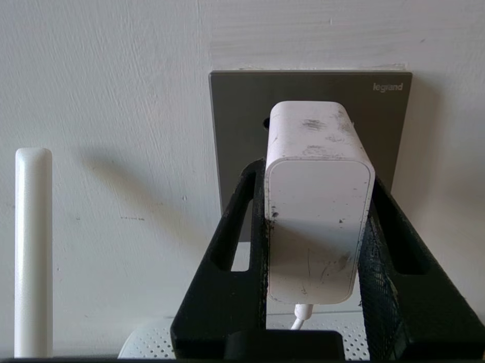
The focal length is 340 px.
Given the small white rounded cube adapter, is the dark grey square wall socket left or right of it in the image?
right
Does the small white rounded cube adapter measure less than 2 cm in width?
Nope.
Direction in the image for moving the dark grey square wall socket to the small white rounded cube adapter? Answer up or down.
down
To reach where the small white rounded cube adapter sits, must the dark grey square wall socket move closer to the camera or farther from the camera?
closer
